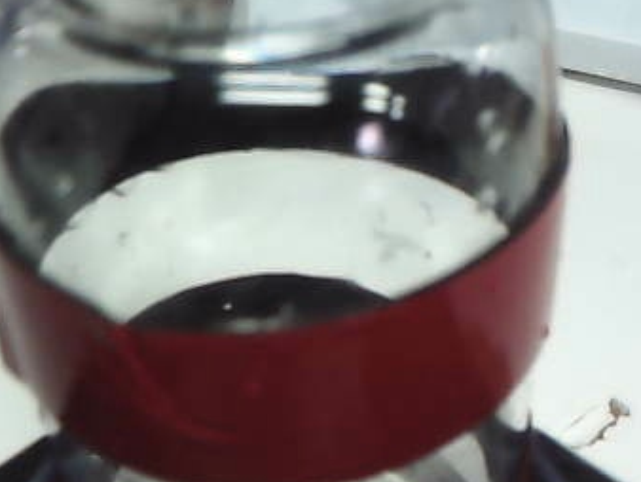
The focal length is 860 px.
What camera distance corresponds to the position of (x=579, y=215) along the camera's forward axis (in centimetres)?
24.5

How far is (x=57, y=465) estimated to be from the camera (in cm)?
10.0

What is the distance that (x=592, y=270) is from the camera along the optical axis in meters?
0.23

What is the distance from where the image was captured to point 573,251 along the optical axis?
0.23 meters
